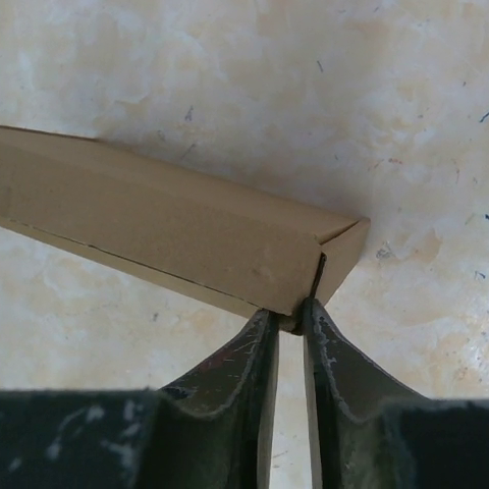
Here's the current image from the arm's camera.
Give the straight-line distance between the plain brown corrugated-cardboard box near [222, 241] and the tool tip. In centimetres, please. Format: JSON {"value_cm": 3.2}
